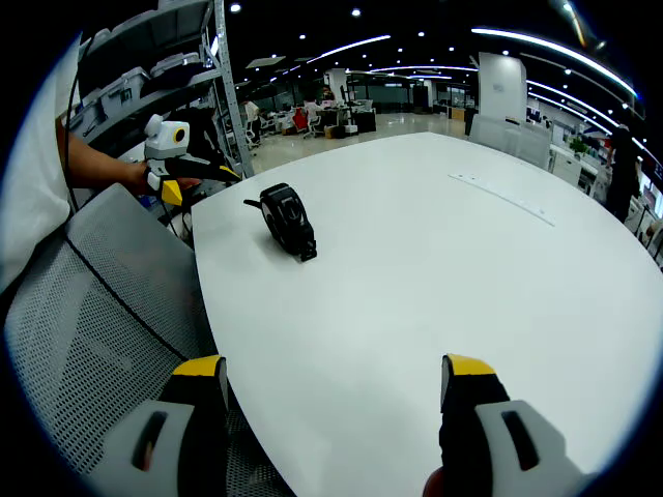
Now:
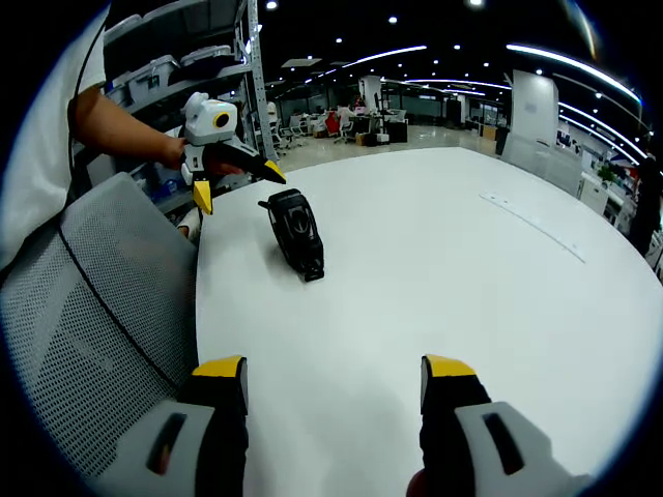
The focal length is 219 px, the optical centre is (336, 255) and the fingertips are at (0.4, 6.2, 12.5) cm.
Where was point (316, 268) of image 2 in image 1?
[310, 248]
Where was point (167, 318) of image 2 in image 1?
[176, 317]
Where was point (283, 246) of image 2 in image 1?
[277, 234]
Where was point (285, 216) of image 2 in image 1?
[278, 207]
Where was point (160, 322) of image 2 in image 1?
[169, 322]
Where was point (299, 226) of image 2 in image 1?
[292, 213]
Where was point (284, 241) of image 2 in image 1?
[278, 229]
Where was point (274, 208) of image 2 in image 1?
[267, 201]
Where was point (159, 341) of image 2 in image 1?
[172, 339]
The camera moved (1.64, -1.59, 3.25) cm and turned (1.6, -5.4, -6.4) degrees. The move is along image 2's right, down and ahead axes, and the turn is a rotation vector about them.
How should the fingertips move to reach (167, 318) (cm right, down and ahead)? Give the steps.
Match in image 1: (176, 317)
Lens distortion: too large to triangulate
Depth by eye ≈ 18.7 cm
Right of the camera ≈ -19.2 cm
Down from the camera ≈ 7.2 cm
Offset = (right, down, depth) - fingertips = (-19.2, 7.2, 18.7) - (0.4, 6.2, 12.5) = (-19.6, 1.0, 6.2) cm
If I closed now, would that point be between the fingertips? no
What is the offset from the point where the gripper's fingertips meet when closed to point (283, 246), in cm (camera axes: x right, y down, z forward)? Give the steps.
Match in image 1: (277, 234)
Lens distortion: small
With the camera's turn undone = (277, 234) rotated by (-1.6, 5.4, 6.4) degrees = (301, 235)
Shift in x = 301 - 283 = 18 px
Pixels from centre = 301 - 336 = -35 px
Depth = (focal length × move right - pixels from centre × move ahead) / shift = (219 × 1.64 - (-35) × 3.25) / 18 = (359.16 - (-113.75)) / 18 = 472.91 / 18 = 26.3 cm
Right of the camera ≈ -6.5 cm
Down from the camera ≈ -1.0 cm
Offset = (right, down, depth) - fingertips = (-6.5, -1.0, 26.3) - (0.4, 6.2, 12.5) = (-6.9, -7.2, 13.8) cm
If I closed now, would that point be between the fingertips? no
